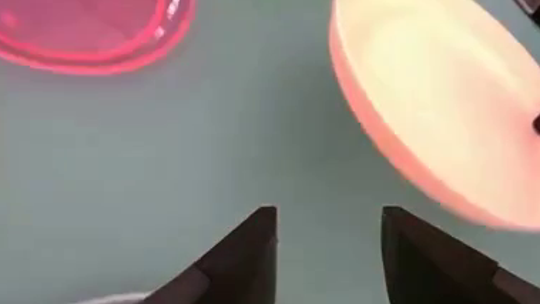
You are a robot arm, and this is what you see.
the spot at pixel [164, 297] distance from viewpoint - 6.4 centimetres
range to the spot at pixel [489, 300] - 6.3 centimetres
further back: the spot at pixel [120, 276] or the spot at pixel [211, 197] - the spot at pixel [211, 197]
